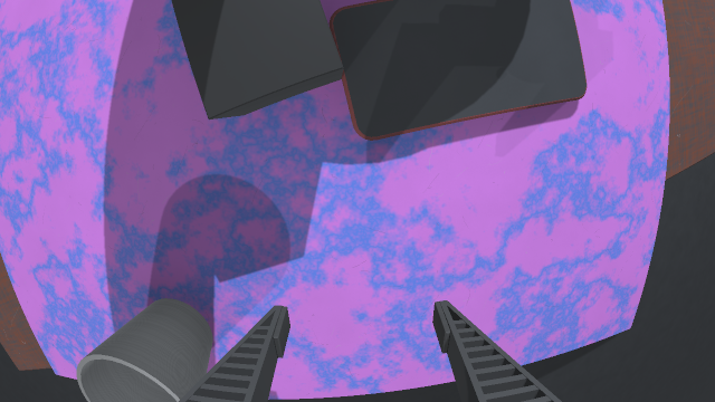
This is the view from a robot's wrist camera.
lateral correction for the cube:
left
Vertical direction from the gripper's centerline to the cube in wrist view:
up
L/R of the phone w.r.t. gripper:
right
hand lateral shift for the cup (millimeters):
107 left
forward reach from the jaw tips to the phone (millimeters):
64
